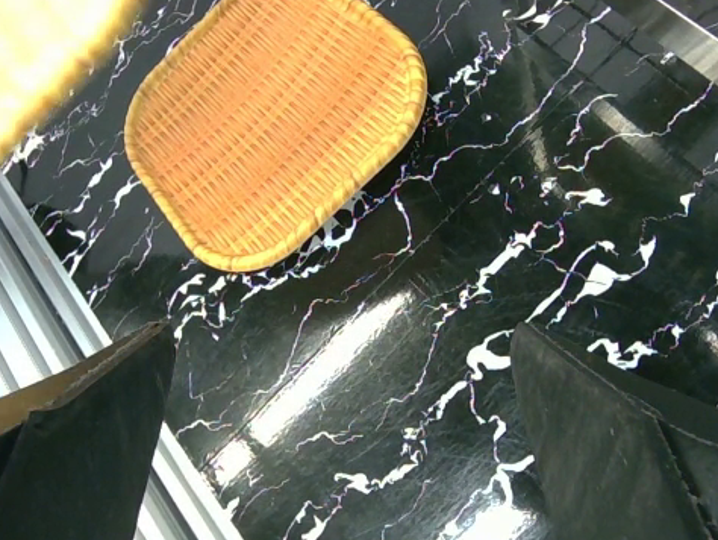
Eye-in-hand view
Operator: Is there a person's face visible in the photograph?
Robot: No, no face is visible in the photograph.
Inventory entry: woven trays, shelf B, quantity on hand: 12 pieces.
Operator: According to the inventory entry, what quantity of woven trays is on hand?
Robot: 12 pieces
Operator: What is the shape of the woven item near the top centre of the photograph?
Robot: A rectangle with rounded corners
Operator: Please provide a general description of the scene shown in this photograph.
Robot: A woven, orange-yellow wicker tray rests on a glossy black surface with white, marble-like veining. Two dark gripper fingers extend into view from the lower edge, and a ridged metallic rail runs along the left side. Bright reflections are visible on the surface, and a blurred yellow object appears in the upper left corner.
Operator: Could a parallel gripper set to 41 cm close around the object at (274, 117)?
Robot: Yes
